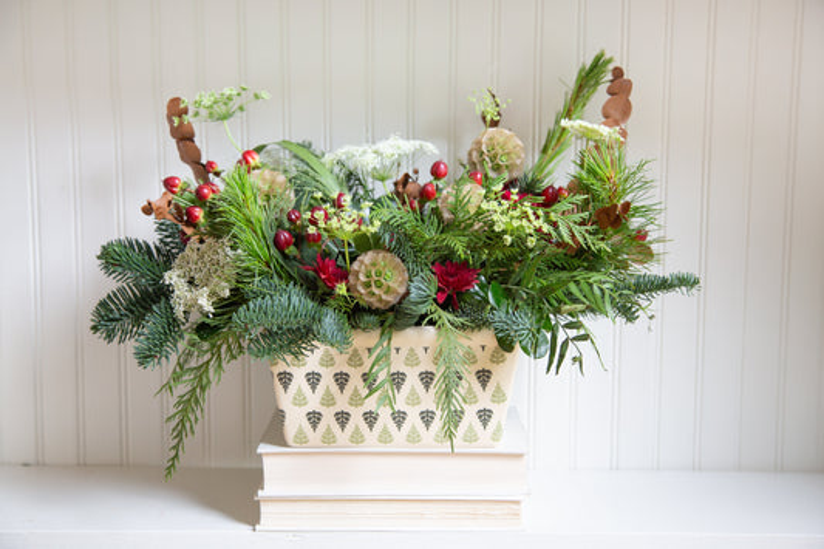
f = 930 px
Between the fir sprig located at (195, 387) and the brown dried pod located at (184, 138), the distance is 9.7 in.
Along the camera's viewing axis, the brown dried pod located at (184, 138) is 35.3 in out.
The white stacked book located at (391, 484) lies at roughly 33.7 in from the camera.
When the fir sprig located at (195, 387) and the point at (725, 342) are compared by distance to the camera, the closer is the fir sprig located at (195, 387).
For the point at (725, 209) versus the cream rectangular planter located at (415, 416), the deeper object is the point at (725, 209).
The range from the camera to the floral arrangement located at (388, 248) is 32.0 in.
